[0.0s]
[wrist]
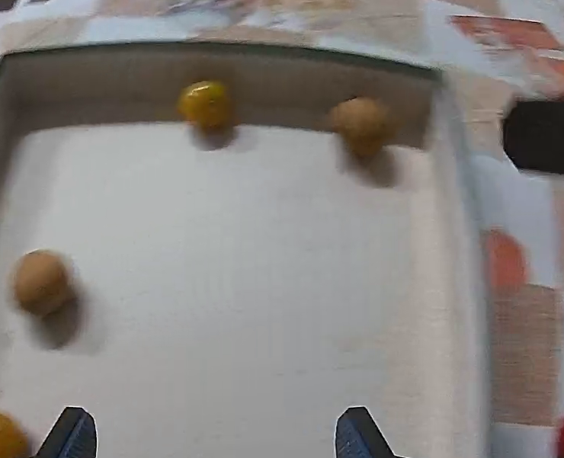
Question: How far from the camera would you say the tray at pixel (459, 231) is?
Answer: 17.7 cm.

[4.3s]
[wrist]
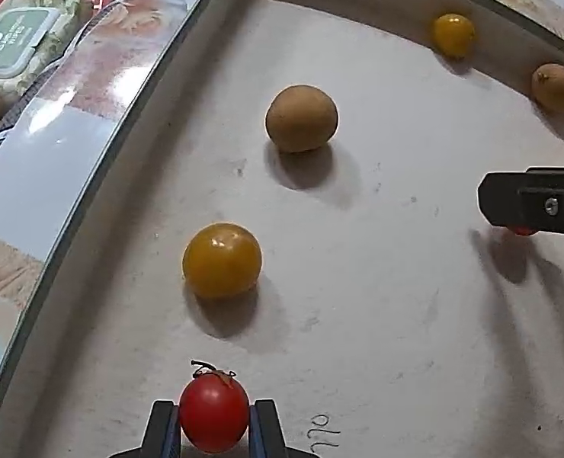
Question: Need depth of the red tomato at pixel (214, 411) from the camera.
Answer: 10.6 cm.

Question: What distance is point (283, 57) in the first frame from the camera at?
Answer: 19.9 cm.

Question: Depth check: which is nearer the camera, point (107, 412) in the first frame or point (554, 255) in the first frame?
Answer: Point (107, 412) in the first frame.

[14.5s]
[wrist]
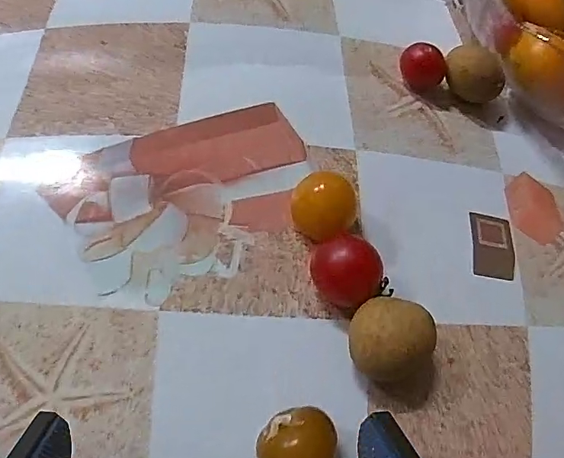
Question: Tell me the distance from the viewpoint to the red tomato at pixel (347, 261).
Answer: 13.6 cm.

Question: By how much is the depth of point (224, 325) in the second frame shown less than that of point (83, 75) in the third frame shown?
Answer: 3.1 cm.

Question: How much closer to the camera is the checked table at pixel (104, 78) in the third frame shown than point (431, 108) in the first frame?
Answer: 4.1 cm.

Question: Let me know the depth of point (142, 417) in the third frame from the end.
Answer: 15.0 cm.

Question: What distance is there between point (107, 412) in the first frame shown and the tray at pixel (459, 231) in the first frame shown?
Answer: 15.0 cm.

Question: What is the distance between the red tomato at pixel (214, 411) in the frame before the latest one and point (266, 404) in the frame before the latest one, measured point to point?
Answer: 1.5 cm.

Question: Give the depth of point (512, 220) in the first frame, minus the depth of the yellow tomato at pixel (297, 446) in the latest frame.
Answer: 9.6 cm.

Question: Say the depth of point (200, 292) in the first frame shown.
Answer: 17.5 cm.

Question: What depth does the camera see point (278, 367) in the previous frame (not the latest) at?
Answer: 13.9 cm.

